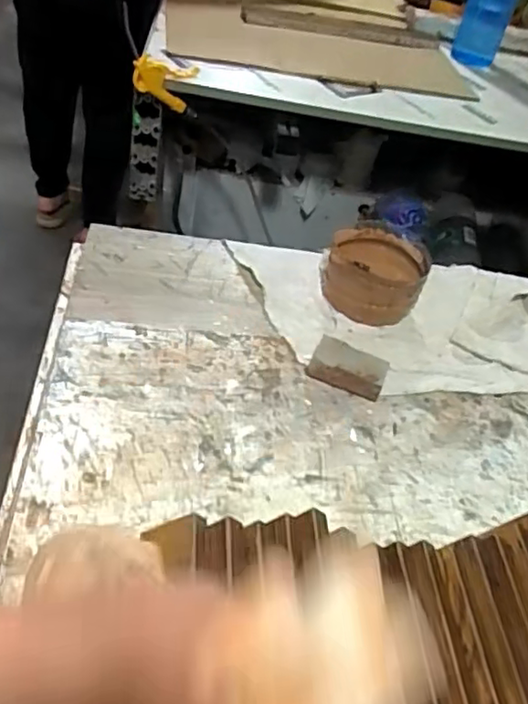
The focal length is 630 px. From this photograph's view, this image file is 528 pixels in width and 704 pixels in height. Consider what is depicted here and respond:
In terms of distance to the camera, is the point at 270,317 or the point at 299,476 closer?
the point at 299,476

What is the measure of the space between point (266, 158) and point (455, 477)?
117.9 cm

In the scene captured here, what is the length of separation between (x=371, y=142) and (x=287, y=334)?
1.022m

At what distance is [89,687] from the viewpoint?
271 mm

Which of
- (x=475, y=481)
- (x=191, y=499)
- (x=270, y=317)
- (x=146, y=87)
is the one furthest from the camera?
(x=146, y=87)

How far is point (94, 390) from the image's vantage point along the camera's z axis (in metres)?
0.540

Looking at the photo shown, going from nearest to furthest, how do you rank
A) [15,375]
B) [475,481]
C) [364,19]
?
[475,481]
[364,19]
[15,375]

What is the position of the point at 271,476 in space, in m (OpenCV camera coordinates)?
(0.006, 0.099, 0.510)

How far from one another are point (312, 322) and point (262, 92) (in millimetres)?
670

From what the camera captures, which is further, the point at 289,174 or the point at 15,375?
the point at 15,375

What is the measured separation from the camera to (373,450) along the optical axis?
0.547 meters

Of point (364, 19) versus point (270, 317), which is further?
point (364, 19)

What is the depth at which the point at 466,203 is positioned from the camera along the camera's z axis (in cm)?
169.1

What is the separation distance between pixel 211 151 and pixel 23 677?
4.448 ft

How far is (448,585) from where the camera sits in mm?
424

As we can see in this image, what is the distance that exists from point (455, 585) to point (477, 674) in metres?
0.054

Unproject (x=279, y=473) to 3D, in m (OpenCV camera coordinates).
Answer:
(0.012, 0.097, 0.512)

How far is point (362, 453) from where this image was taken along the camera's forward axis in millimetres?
543

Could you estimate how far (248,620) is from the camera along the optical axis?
27.7cm

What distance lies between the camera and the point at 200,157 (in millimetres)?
1521

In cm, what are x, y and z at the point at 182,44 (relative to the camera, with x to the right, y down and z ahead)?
(-19.1, -71.8, 145.7)

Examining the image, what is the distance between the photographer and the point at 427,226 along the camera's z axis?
4.889 ft

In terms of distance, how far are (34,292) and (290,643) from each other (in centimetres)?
189.8
